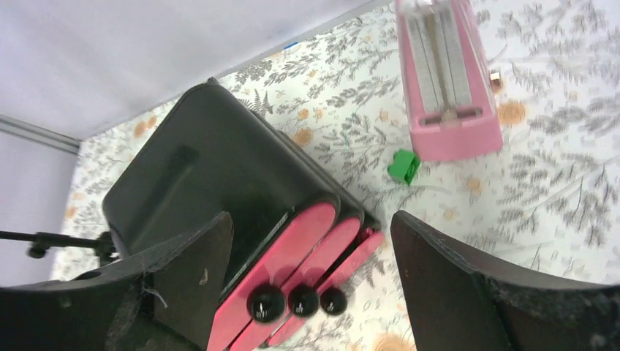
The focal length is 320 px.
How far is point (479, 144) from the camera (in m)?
0.327
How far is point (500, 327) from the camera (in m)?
0.062
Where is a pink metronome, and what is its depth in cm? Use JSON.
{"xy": [455, 131], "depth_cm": 31.1}
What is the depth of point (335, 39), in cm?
49.4
